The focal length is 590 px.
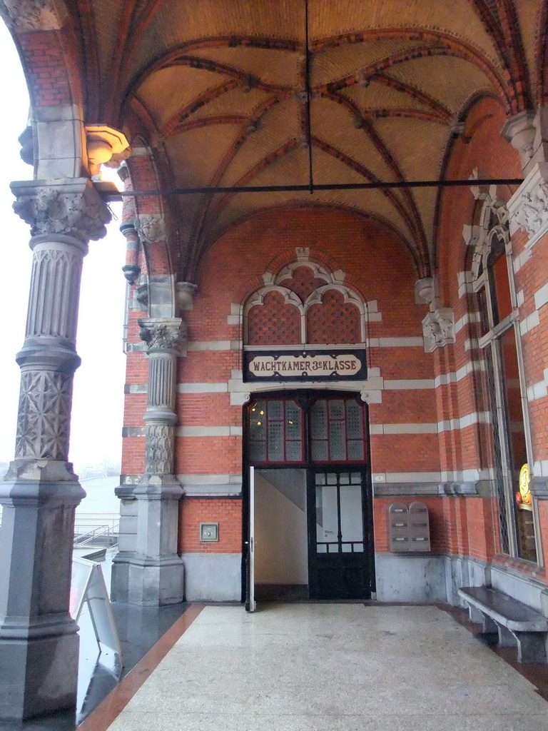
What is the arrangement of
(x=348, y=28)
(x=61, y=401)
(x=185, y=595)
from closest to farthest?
(x=61, y=401)
(x=348, y=28)
(x=185, y=595)

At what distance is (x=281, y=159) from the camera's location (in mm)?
9156

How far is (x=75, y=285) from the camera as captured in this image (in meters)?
5.18

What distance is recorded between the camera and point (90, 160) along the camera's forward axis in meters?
5.43

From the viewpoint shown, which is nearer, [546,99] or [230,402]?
[546,99]

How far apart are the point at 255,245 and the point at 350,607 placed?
585cm

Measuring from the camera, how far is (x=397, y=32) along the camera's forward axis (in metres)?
6.58

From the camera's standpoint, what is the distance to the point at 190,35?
6.41 metres

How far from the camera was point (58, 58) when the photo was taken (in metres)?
5.14

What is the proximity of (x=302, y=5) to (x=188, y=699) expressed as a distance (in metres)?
6.87

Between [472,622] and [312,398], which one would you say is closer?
[472,622]

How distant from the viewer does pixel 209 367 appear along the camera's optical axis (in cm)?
955

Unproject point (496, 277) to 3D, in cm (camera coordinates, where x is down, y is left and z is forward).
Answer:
(-113, -286, 755)

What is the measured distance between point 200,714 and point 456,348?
6.17 meters

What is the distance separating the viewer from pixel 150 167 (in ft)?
26.8

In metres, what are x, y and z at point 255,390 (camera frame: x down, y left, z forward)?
(0.41, 0.29, 9.44)

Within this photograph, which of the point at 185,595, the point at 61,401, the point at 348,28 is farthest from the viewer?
the point at 185,595

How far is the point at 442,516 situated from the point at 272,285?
14.9 ft

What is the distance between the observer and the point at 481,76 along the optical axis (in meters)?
6.63

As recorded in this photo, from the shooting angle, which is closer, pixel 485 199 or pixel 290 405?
pixel 485 199

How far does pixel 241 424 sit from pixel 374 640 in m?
3.90

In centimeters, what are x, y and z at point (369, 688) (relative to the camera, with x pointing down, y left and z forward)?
(269, -80, 491)

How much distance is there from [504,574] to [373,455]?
2.81 meters
